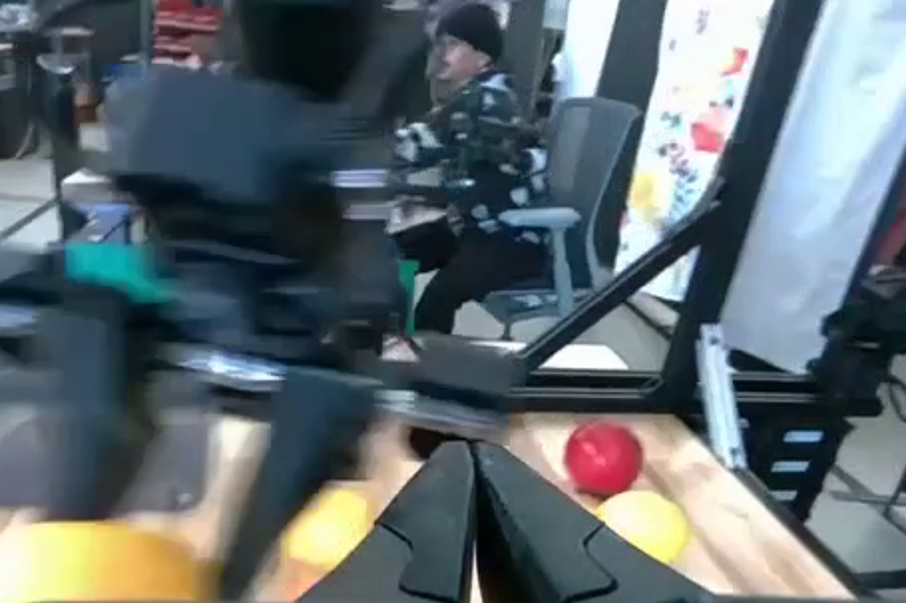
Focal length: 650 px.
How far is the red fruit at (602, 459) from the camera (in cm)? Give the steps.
Physical size: about 6.6 cm
Endpoints: (564, 459), (642, 459)
Size in pixels = 642 - 564 = 78 px
Depth = focal length * physical size / size in pixels = 650 * 6.6 / 78 = 55.0 cm
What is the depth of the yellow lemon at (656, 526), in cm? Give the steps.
Physical size: about 5.9 cm
Endpoints: (614, 498), (683, 544)
Size in pixels = sqrt((683 - 614)^2 + (544 - 498)^2) = 83 px
Depth = focal length * physical size / size in pixels = 650 * 5.9 / 83 = 46.2 cm
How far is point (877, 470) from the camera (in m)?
2.250
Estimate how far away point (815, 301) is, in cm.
242.7
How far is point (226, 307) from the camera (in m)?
0.197
